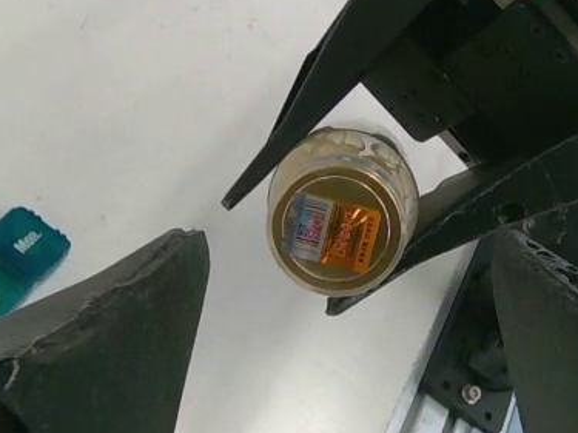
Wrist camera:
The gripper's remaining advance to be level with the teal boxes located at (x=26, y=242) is 3.9in.
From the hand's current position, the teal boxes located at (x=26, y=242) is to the left.
